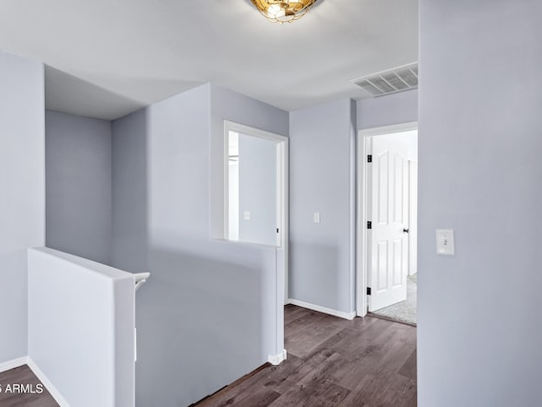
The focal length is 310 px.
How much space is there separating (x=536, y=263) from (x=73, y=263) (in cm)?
206

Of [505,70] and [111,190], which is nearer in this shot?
[505,70]

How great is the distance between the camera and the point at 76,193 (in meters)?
3.94

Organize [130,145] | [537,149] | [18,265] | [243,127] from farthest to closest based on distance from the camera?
[130,145], [243,127], [18,265], [537,149]

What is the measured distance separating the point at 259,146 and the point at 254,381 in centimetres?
279

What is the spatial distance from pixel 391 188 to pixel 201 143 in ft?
7.42

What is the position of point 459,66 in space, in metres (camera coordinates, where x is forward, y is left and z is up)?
(1.35, -0.85, 0.62)

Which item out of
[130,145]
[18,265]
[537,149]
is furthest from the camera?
[130,145]

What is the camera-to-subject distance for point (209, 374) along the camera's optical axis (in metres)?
2.88

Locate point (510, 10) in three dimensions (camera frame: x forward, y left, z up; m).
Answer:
(1.23, -0.99, 0.80)

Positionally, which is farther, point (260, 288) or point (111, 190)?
point (111, 190)

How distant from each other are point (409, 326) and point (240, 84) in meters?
2.92

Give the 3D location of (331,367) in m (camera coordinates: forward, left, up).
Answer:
(2.34, -0.47, -1.26)

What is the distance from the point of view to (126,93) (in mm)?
3180

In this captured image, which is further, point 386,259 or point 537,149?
point 386,259

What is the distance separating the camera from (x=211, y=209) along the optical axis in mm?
2882

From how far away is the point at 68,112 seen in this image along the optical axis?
3.83 m

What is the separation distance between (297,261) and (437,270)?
2.37 meters

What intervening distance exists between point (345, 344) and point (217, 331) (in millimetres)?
1160

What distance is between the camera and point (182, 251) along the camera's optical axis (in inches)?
123

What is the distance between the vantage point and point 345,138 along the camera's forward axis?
3262 millimetres

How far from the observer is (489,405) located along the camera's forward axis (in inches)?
50.7

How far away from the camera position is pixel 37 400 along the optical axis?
1805 mm
